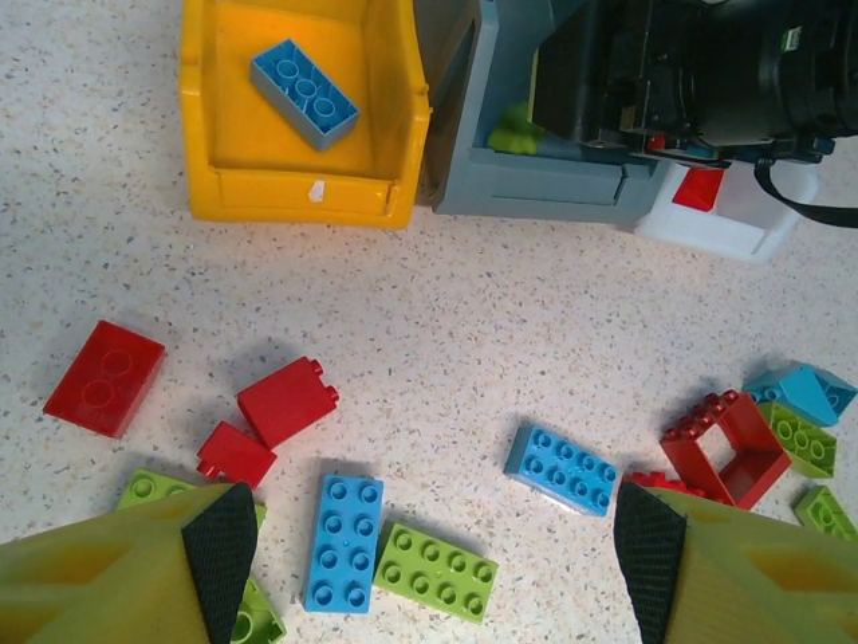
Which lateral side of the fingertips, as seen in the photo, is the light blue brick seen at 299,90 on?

Left.

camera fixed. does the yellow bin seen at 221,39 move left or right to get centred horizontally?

Right.

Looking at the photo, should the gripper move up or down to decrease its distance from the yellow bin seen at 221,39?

Up.

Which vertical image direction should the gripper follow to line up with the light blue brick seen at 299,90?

Up.

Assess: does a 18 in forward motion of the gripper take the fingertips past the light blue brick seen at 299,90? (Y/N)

Y.

